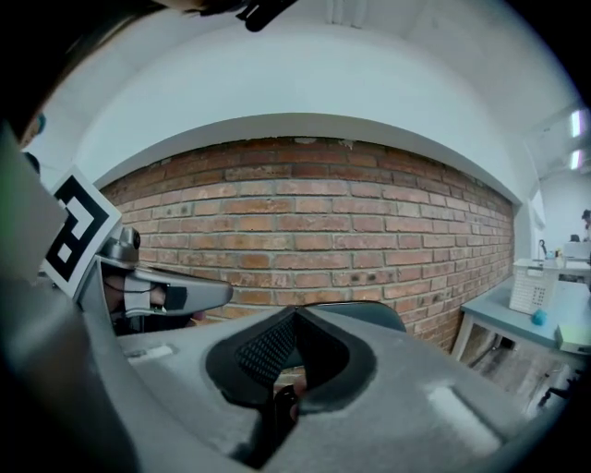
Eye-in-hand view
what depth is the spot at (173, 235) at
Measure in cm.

~42.0 cm

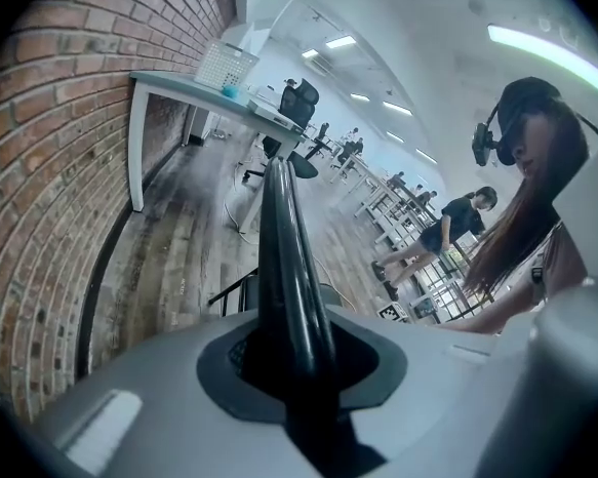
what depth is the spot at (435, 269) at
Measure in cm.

~239.4 cm

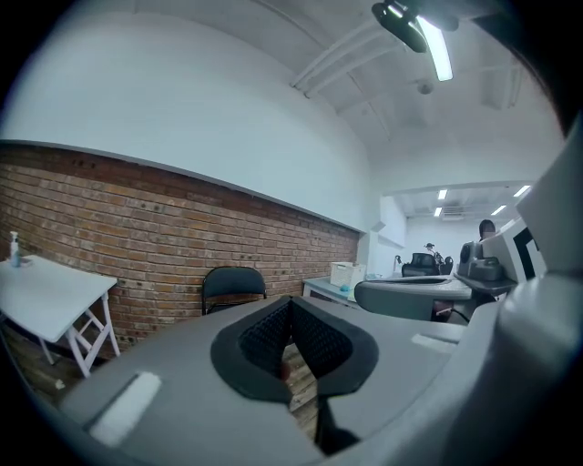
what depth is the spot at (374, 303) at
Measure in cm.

~9.8 cm

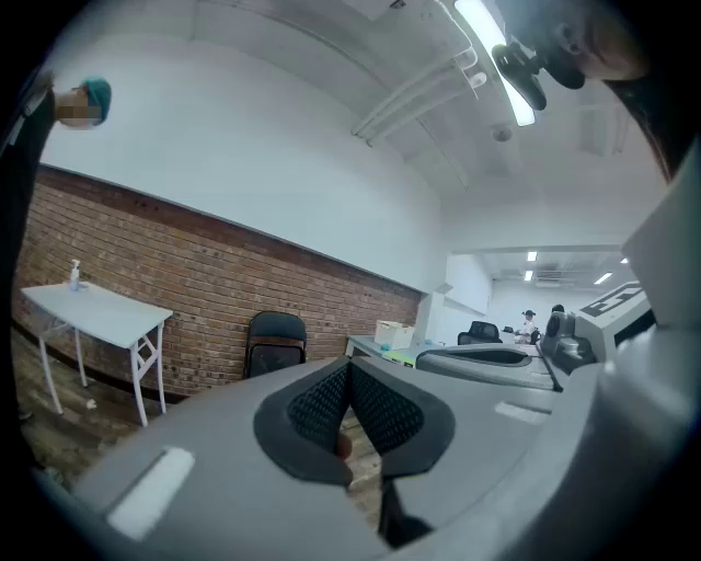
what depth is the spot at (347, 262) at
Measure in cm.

~142.7 cm

